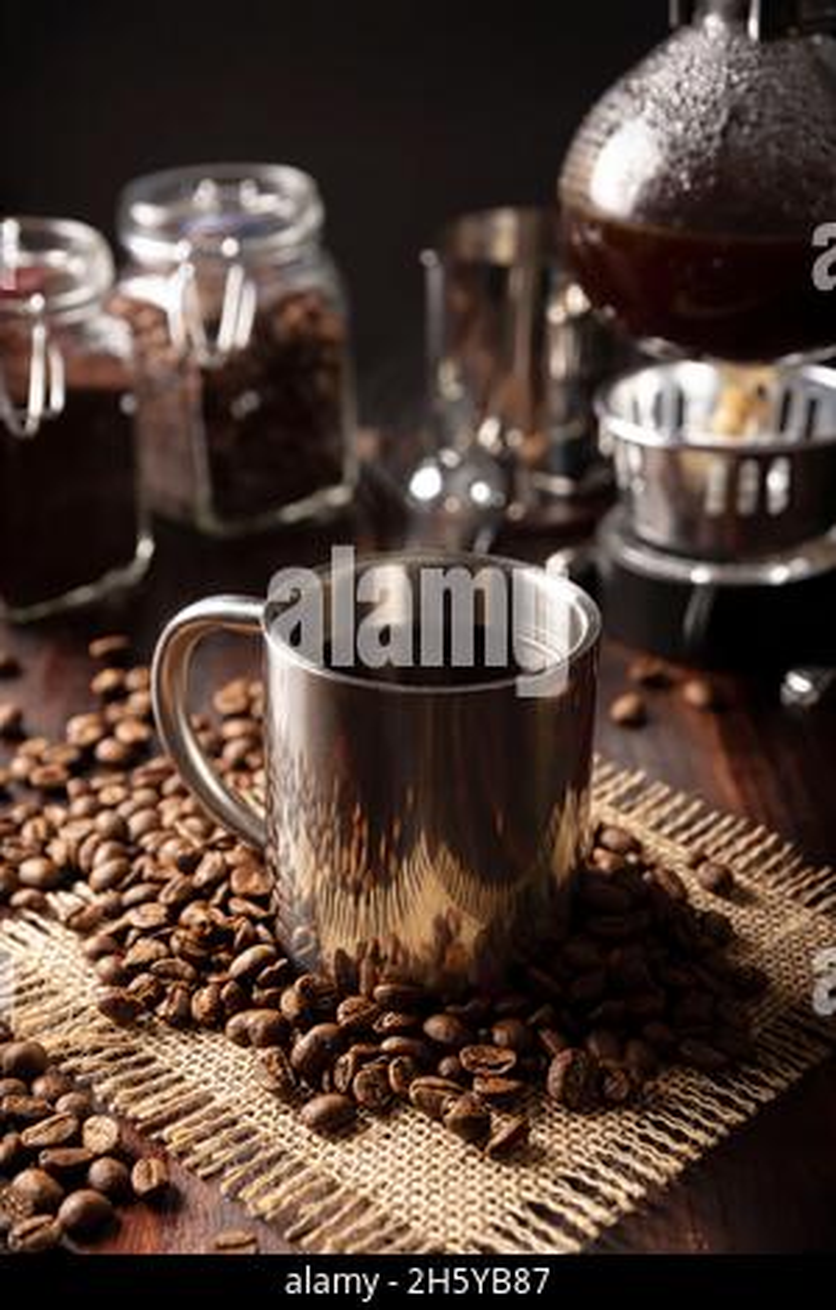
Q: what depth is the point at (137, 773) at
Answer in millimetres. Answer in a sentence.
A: The camera is separated from the point at (137, 773) by 881 millimetres.
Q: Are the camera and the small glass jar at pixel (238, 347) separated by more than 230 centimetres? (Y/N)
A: N.
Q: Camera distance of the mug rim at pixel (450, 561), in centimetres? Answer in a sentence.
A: From the lens, the mug rim at pixel (450, 561) is about 80.8 centimetres away.
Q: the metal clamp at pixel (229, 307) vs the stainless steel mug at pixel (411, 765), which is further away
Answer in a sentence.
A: Comparing the metal clamp at pixel (229, 307) with the stainless steel mug at pixel (411, 765), the object at greater depth is the metal clamp.
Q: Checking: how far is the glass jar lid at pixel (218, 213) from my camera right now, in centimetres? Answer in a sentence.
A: The glass jar lid at pixel (218, 213) lies at roughly 102.3 centimetres from the camera.
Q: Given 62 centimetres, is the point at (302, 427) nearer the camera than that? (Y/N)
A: N.
